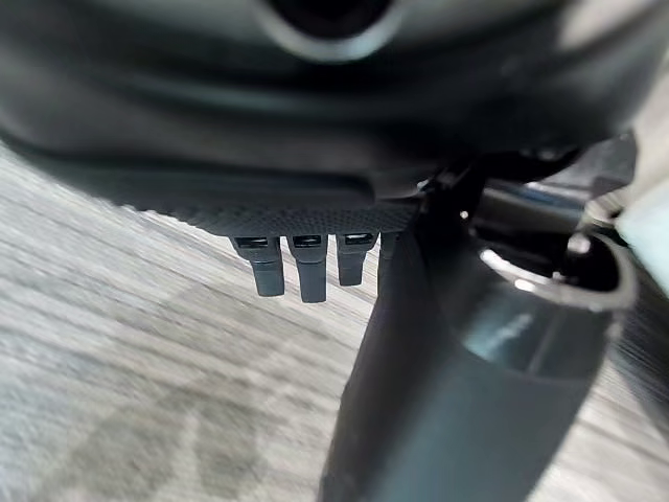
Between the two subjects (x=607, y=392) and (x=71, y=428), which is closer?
(x=71, y=428)

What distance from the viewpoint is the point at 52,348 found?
185mm

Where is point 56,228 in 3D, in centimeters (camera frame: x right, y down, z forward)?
(-18.8, -2.3, 20.4)

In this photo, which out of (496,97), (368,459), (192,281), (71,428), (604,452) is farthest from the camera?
(604,452)

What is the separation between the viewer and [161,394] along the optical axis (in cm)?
20.3

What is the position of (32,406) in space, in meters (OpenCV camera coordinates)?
(-0.173, 0.078, 0.173)

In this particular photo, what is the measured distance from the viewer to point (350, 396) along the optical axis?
0.08m

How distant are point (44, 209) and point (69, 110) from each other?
0.22m

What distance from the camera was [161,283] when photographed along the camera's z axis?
0.727 feet

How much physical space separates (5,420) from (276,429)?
0.487ft

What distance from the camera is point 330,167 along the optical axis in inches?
2.37

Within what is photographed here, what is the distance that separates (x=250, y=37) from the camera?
4.2cm

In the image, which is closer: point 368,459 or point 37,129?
point 37,129

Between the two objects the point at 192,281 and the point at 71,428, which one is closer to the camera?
the point at 71,428

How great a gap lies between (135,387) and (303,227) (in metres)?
0.18

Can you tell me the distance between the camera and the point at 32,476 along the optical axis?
16.3 cm

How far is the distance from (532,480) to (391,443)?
2.8cm

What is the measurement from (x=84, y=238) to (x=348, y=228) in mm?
210

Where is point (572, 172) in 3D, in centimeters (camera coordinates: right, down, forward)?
(4.2, -1.8, 6.1)

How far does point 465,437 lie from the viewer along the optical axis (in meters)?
0.06

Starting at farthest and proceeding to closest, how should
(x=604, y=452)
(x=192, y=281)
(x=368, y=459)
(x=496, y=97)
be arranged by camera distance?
(x=604, y=452)
(x=192, y=281)
(x=368, y=459)
(x=496, y=97)

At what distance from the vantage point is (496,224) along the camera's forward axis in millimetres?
62

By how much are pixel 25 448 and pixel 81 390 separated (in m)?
0.04
